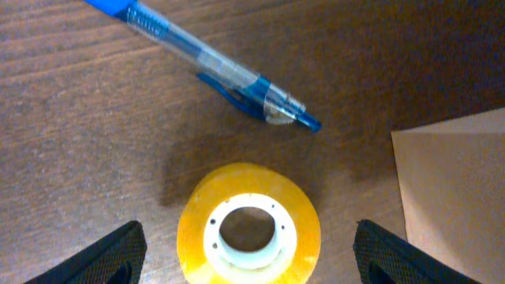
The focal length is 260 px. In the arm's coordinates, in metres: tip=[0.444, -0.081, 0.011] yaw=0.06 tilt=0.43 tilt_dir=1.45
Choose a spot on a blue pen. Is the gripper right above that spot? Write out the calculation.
Blue pen: pixel (267, 102)
Spot straight below the gripper: (247, 216)
Offset right in the picture ≈ 0.007 m
Offset up in the picture ≈ 0.050 m
Picture right, in the arm's axes = (cos(yaw), sin(yaw)) = (cos(0.06), sin(0.06)) = (0.998, 0.060)
Picture up, in the arm's axes = (-sin(yaw), cos(yaw)) = (-0.060, 0.998)
Move = offset right × picture right + offset up × picture up = 0.007 × (0.998, 0.060) + 0.050 × (-0.060, 0.998) = (0.004, 0.050) m
Target = tip + move = (0.444, -0.081) + (0.004, 0.050) = (0.448, -0.031) m
Distance to move = √(0.004² + 0.050²) = 0.050 m
Lined up (within 0.02 m)? 0.050 ≥ 0.02, so no
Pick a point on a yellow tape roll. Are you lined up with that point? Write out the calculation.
Yellow tape roll: pixel (242, 184)
Spot straight below the gripper: (247, 216)
Offset right in the picture ≈ -0.003 m
Offset up in the picture ≈ 0.017 m
Picture right, in the arm's axes = (cos(yaw), sin(yaw)) = (cos(0.06), sin(0.06)) = (0.998, 0.060)
Picture up, in the arm's axes = (-sin(yaw), cos(yaw)) = (-0.060, 0.998)
Move = offset right × picture right + offset up × picture up = -0.003 × (0.998, 0.060) + 0.017 × (-0.060, 0.998) = (-0.004, 0.017) m
Target = tip + move = (0.444, -0.081) + (-0.004, 0.017) = (0.440, -0.064) m
Distance to move = √((-0.004)² + 0.017²) = 0.017 m
Lined up (within 0.02 m)? 0.017 < 0.02, so yes
